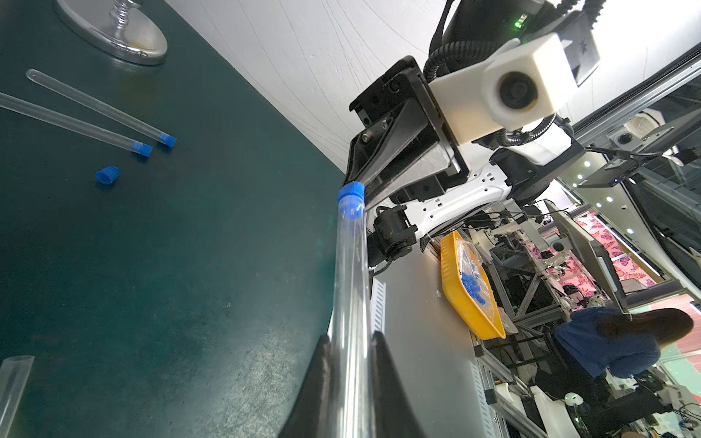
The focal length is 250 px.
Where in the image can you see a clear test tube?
(351, 266)

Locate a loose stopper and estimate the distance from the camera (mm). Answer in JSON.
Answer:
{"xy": [107, 175], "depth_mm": 295}

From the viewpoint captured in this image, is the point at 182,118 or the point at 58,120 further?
the point at 182,118

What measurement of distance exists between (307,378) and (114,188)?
367 millimetres

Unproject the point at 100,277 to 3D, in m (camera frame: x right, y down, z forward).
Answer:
(-0.253, 0.064, 0.253)

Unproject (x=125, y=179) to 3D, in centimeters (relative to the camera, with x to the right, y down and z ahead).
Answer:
(-28.7, -3.9, 32.0)

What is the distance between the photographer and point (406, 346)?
520 mm

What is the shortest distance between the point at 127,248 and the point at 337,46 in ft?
1.987

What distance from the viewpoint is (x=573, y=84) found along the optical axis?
132 millimetres

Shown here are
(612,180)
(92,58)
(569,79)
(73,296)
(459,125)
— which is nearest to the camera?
(569,79)

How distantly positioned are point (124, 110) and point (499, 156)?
64.7 cm

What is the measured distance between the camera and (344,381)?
0.232 feet

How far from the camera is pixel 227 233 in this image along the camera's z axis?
1.244 feet

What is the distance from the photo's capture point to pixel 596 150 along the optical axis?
0.524 m

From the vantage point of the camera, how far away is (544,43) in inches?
4.95

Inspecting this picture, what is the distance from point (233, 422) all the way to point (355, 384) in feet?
0.932

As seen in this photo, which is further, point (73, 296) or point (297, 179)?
point (297, 179)

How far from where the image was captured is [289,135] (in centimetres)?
65.5

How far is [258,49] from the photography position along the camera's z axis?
658mm
